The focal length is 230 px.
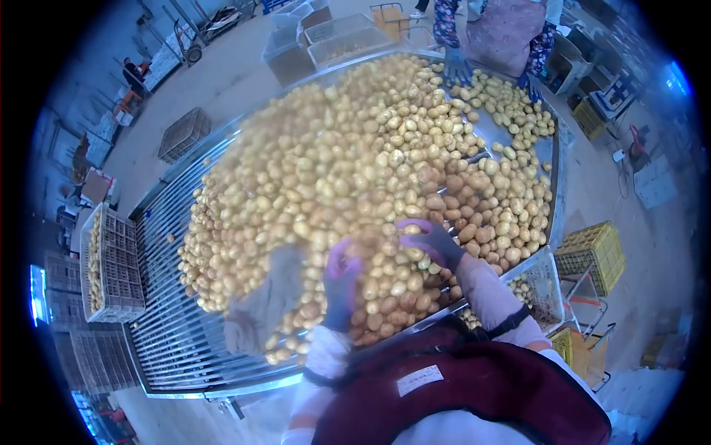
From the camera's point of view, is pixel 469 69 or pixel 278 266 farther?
pixel 469 69

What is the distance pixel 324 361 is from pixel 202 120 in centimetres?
186.8

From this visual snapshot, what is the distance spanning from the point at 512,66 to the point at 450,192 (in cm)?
70.9

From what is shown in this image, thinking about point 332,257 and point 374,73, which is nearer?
point 332,257

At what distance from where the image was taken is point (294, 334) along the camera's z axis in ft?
1.826

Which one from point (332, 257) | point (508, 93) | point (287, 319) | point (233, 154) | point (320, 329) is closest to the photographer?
point (320, 329)

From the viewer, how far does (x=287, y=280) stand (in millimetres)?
566

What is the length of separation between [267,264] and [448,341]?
0.498 metres

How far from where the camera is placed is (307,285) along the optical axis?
566mm

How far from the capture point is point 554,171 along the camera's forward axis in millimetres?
584

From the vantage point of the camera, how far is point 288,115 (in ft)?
2.058

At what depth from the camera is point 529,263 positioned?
0.505 meters

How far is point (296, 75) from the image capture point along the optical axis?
120.4cm

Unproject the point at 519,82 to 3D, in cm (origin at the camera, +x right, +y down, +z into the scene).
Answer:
(66.4, -63.7, 67.6)

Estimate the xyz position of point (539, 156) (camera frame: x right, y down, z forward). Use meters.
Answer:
(0.630, -0.261, 0.630)

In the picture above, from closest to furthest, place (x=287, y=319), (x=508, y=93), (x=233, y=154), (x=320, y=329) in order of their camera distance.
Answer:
(x=320, y=329), (x=287, y=319), (x=233, y=154), (x=508, y=93)

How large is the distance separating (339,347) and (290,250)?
31.3cm

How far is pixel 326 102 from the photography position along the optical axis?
25.79 inches

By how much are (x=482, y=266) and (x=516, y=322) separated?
13.1cm

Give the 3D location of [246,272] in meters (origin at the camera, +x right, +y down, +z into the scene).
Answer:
(-0.366, 0.134, 0.603)

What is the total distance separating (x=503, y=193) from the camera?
0.580 metres

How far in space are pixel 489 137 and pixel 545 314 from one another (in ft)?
2.667
